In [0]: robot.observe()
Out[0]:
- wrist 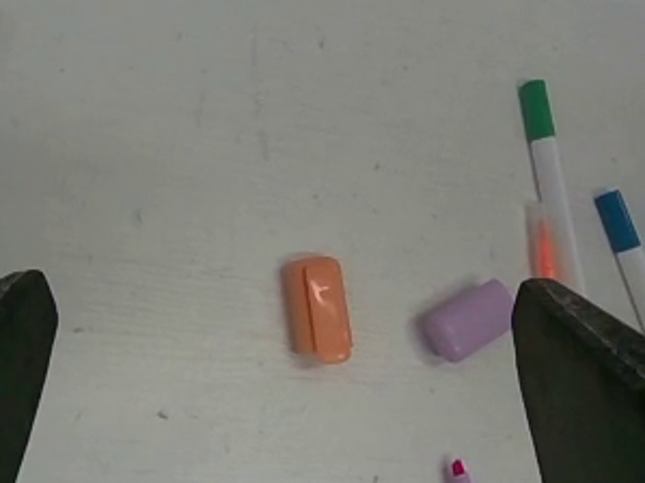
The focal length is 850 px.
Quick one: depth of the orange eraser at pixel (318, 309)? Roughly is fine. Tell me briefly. The camera is 352mm from the orange eraser at pixel (318, 309).
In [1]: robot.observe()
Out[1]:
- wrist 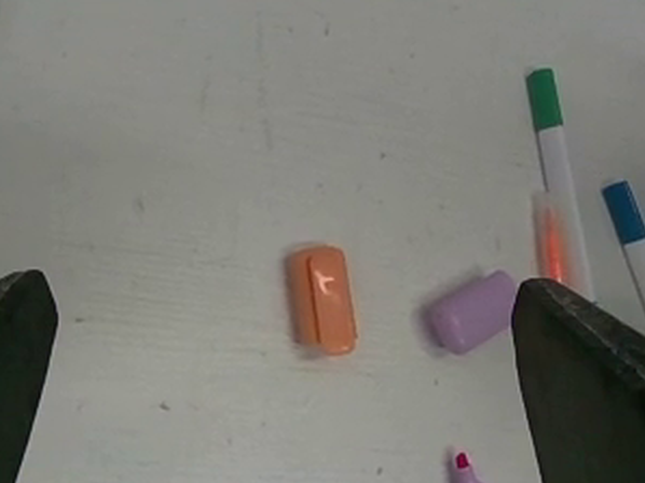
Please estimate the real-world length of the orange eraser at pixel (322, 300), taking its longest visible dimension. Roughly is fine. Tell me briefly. I'd guess 46mm.
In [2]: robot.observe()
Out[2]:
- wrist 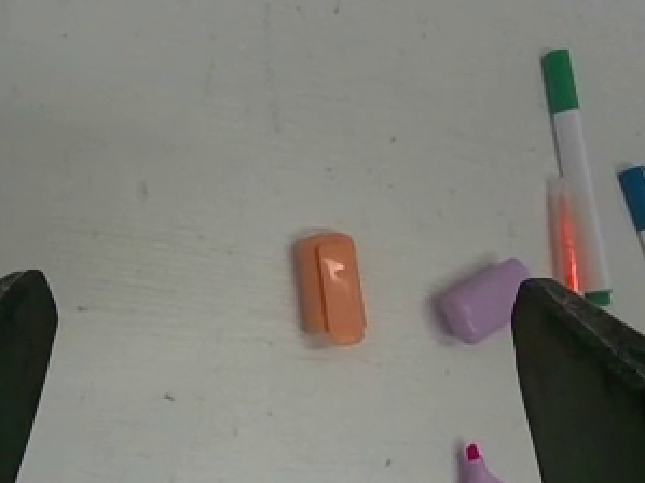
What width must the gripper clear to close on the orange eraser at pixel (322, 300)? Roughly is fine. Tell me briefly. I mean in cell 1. Approximately 25mm.
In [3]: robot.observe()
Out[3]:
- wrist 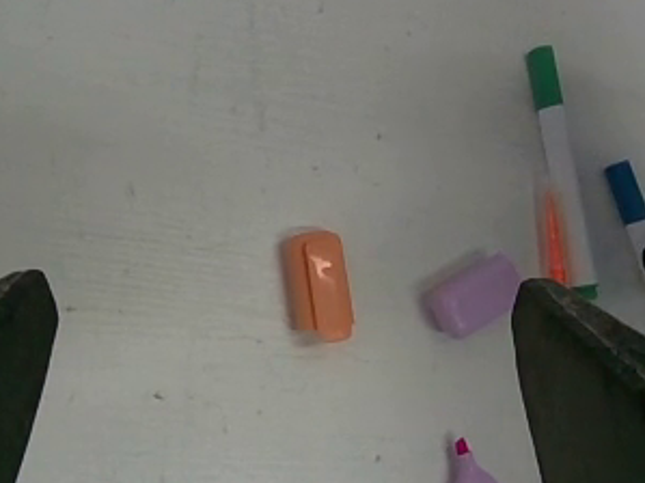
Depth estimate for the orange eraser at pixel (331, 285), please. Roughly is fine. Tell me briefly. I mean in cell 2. About 339mm.
